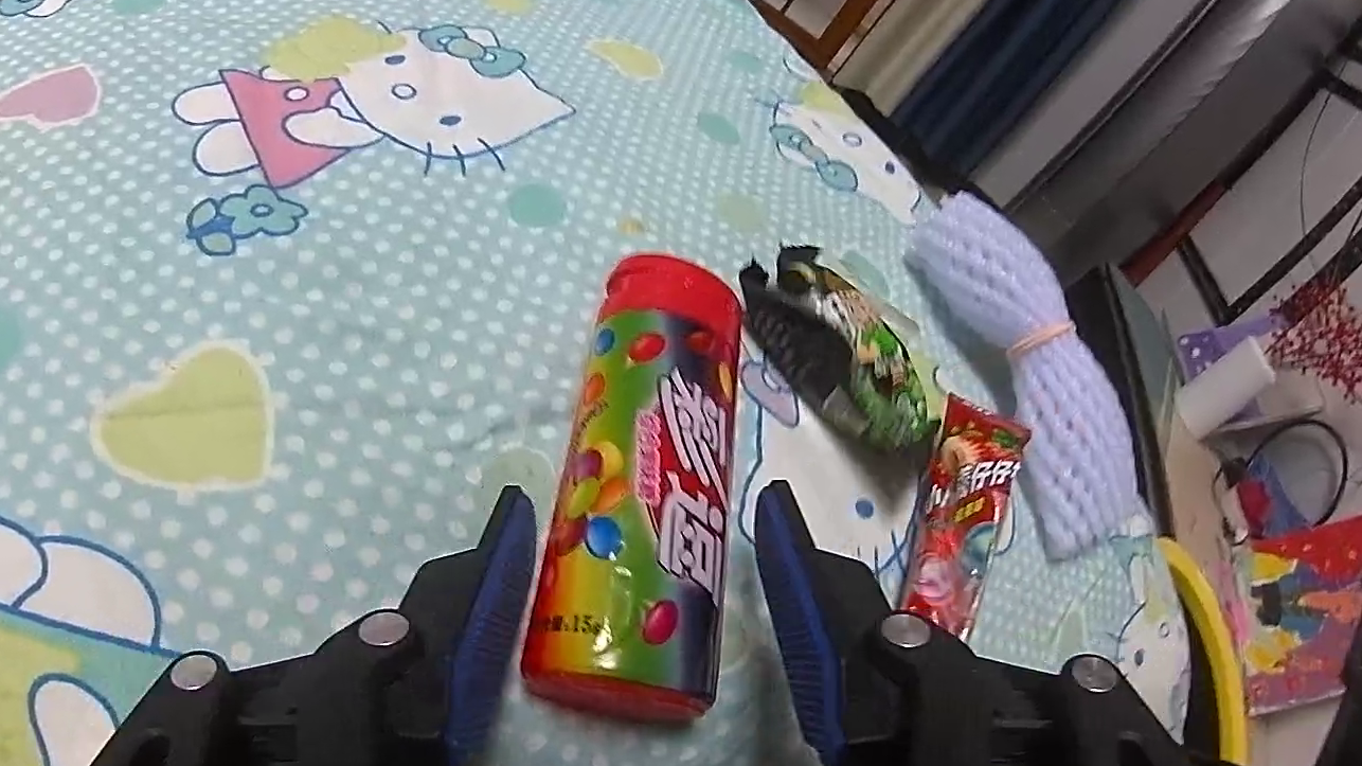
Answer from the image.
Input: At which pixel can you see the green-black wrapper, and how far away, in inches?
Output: [850, 348], 6.4 inches
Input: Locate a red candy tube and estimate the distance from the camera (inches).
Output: [639, 485], 4.3 inches
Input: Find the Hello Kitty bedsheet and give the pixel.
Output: [162, 210]
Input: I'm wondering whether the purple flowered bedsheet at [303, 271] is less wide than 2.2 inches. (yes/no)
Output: purple flowered bedsheet not visible
